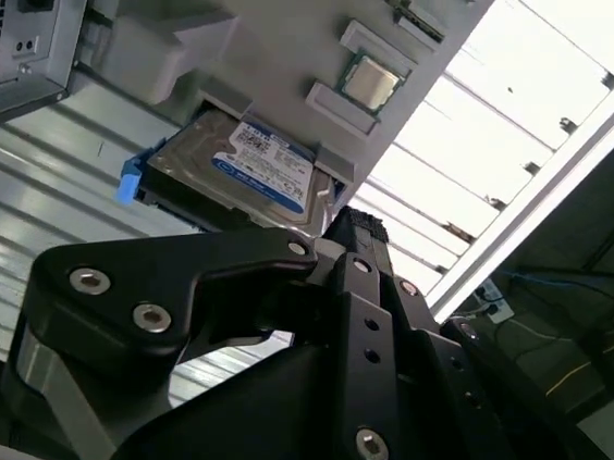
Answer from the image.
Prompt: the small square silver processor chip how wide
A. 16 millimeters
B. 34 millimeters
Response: B

